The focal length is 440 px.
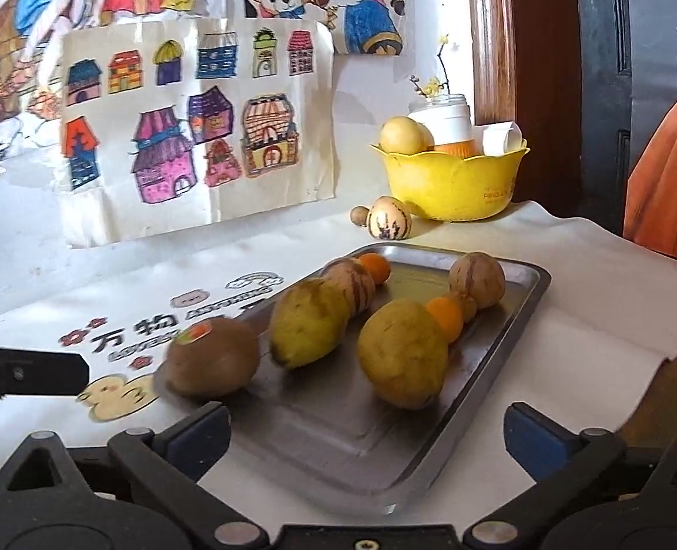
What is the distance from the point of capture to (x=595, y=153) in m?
0.697

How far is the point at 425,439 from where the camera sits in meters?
0.226

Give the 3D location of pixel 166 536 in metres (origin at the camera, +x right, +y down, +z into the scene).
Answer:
(-0.026, 0.037, 0.052)

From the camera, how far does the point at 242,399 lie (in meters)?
0.275

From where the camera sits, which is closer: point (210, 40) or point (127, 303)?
point (127, 303)

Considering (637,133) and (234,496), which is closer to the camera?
(234,496)

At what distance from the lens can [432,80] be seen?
0.610 metres

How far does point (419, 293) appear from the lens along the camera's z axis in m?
0.390

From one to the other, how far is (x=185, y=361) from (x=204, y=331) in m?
0.022

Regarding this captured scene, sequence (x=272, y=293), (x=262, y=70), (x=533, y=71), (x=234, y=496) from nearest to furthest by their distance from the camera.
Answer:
(x=234, y=496)
(x=272, y=293)
(x=262, y=70)
(x=533, y=71)

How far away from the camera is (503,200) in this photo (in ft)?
1.787

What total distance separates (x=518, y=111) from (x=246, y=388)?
55.6 cm

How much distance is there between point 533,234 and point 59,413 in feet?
1.745

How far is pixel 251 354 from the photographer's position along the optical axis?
267mm

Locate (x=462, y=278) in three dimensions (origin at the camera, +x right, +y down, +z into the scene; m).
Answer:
(0.098, 0.002, 0.339)

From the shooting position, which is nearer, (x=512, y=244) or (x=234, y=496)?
(x=234, y=496)

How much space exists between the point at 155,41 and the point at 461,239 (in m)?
0.437

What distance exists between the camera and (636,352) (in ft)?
0.849

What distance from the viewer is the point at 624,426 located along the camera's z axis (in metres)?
0.210

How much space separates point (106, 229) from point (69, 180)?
7.6 centimetres

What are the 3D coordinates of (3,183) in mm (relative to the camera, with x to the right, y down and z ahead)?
(-389, -112, 392)

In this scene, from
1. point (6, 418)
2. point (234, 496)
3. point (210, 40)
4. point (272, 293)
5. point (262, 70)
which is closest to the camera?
point (234, 496)

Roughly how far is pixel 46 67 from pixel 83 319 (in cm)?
29.1
